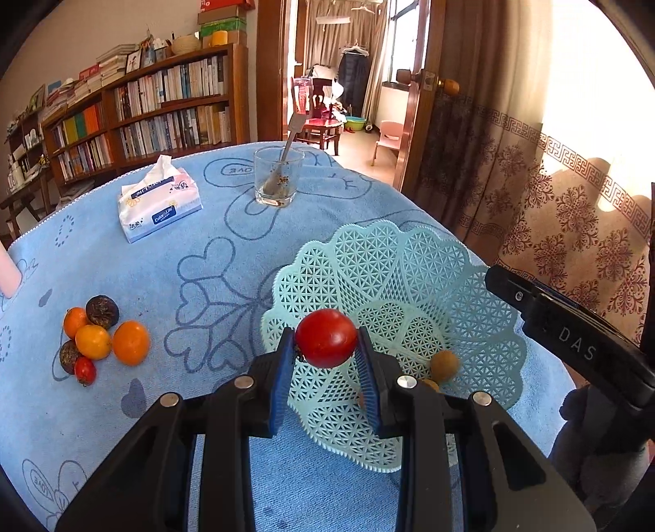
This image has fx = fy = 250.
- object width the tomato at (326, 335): 2.7cm
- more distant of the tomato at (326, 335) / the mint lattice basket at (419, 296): The mint lattice basket
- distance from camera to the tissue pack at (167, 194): 29.1cm
